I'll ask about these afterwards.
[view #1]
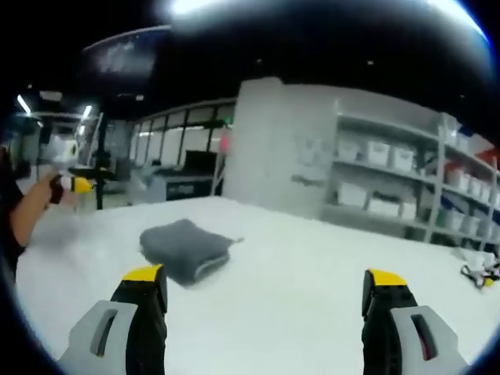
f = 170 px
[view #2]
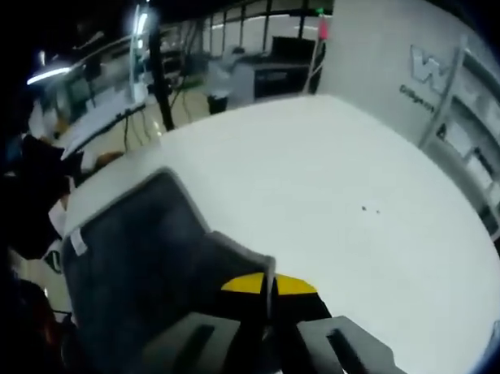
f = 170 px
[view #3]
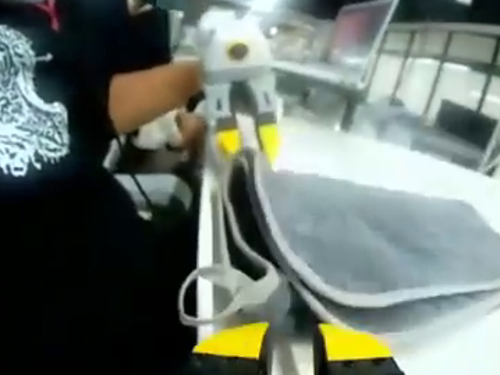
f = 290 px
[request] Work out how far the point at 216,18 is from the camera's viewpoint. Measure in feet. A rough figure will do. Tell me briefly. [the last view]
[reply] Somewhere near 1 ft.
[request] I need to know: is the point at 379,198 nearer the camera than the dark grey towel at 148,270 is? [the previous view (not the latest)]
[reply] No.
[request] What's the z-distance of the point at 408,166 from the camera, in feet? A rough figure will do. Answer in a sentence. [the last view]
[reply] The camera is 2 ft from the point at 408,166.
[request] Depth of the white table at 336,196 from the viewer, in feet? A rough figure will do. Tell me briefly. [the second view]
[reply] Roughly 1 ft.
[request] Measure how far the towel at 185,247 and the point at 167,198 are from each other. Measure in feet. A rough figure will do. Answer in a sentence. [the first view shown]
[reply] I get 7 ft.
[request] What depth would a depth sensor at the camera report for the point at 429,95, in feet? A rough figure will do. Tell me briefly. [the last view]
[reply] About 12 ft from the camera.
